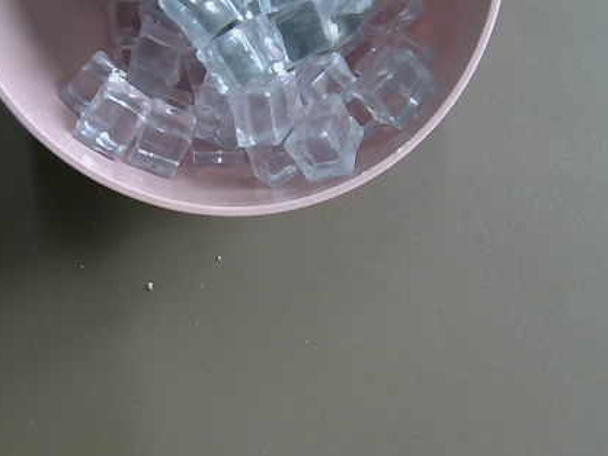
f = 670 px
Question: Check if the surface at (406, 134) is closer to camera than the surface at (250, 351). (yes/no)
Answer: Yes.

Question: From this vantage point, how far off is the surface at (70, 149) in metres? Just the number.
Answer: 0.243

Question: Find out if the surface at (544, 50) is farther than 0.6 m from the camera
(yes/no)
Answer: No.

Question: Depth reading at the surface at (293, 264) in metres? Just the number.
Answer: 0.343

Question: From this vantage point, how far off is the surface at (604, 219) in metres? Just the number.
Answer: 0.358

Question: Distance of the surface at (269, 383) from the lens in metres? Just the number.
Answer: 0.342

